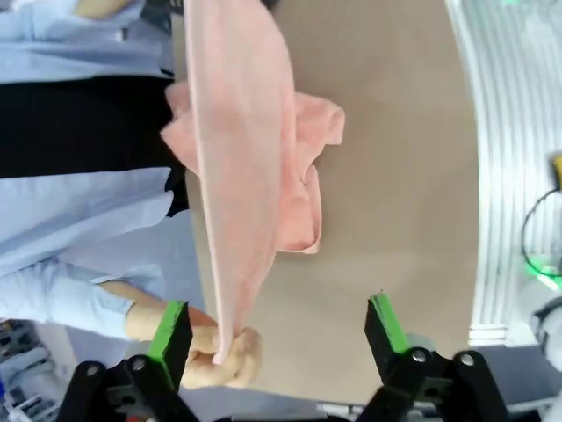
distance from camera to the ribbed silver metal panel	51 cm
